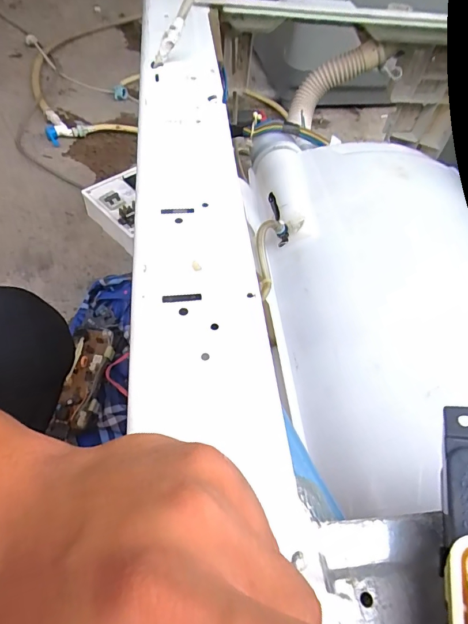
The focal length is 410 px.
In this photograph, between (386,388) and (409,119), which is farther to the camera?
(409,119)

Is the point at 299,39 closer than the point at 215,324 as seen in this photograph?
No

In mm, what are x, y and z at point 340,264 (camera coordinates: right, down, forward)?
(100, -44, 384)

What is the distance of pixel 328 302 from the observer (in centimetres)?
36.7

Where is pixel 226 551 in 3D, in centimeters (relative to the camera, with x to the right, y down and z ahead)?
(-0.2, 6.4, 11.0)

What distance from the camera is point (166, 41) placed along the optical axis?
0.374m

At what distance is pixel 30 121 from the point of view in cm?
117.1

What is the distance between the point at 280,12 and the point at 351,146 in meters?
0.191

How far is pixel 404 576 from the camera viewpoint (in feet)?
0.511

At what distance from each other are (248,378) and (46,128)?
1.254 m

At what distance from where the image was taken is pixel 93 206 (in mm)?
962

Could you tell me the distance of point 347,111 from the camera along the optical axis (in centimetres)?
154.0

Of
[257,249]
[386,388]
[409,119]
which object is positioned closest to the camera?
[386,388]

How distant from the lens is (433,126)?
0.745 meters

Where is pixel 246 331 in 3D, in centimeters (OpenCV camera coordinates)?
(0.7, 1.1, 21.9)

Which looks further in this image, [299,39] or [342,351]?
[299,39]

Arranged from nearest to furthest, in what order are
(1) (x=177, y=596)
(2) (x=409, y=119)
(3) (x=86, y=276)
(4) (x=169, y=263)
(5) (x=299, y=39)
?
(1) (x=177, y=596)
(4) (x=169, y=263)
(2) (x=409, y=119)
(3) (x=86, y=276)
(5) (x=299, y=39)

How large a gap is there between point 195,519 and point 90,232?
3.130 ft

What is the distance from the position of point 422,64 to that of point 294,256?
0.479 meters

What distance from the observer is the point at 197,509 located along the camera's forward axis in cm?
11.2

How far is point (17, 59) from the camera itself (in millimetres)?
1442

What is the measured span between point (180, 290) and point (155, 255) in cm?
3.1
